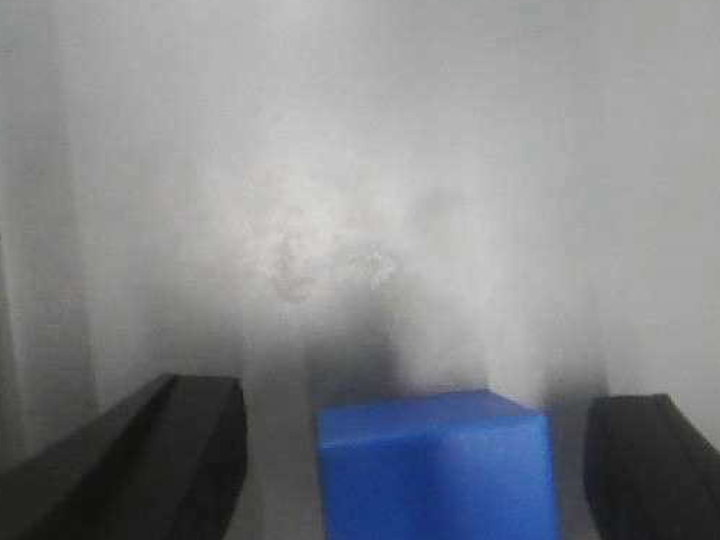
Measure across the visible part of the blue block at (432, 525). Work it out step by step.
Physical size ≈ 3.6 cm
Edges: (326, 535), (555, 515)
Apparent size = √((555 − 326)² + (535 − 515)²) = 230 px
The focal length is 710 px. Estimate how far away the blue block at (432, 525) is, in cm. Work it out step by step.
Depth = focal length × physical size ÷ apparent size = 710 × 3.6 ÷ 230 = 11.1 cm
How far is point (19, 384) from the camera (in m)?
0.136
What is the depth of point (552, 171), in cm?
15.5
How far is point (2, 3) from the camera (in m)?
0.139
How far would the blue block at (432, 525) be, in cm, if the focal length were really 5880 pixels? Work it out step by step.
Depth = focal length × physical size ÷ apparent size = 5880 × 3.6 ÷ 230 = 92.0 cm
